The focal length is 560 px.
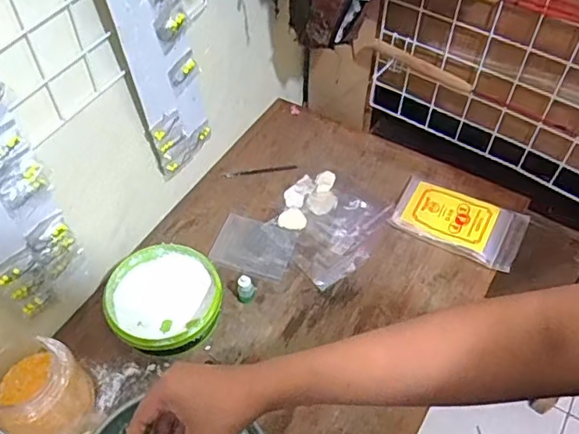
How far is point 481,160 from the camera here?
991mm

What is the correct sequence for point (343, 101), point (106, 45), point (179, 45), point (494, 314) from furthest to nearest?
point (343, 101) > point (179, 45) > point (106, 45) > point (494, 314)

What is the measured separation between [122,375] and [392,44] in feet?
2.225

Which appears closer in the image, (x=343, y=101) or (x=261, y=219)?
(x=261, y=219)

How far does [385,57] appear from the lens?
3.183 ft

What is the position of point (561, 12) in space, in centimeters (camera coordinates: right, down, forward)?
(35.5, -26.6, 75.2)

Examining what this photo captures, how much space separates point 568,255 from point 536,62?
0.371 meters

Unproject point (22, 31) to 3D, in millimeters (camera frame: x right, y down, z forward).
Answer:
(-255, -176, 538)

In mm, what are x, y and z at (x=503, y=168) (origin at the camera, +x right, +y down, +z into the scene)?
(370, -83, 979)

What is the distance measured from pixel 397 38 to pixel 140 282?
0.574 m

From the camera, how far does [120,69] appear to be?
2.221 ft

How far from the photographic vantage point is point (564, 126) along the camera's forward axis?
0.862 metres

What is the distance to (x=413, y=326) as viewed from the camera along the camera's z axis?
0.452 metres

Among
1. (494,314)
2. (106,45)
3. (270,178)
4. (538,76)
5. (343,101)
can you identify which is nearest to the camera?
(494,314)

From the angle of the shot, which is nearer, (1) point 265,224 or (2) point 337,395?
(2) point 337,395

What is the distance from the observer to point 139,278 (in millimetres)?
796

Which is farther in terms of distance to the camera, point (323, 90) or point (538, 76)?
point (323, 90)

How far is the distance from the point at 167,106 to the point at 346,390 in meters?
0.470

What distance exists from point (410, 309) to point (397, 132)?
16.54 inches

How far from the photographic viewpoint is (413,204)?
90.0cm

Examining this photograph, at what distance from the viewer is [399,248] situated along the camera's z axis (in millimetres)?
873

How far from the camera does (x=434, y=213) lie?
0.892 metres

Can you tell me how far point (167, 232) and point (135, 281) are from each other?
0.377 ft
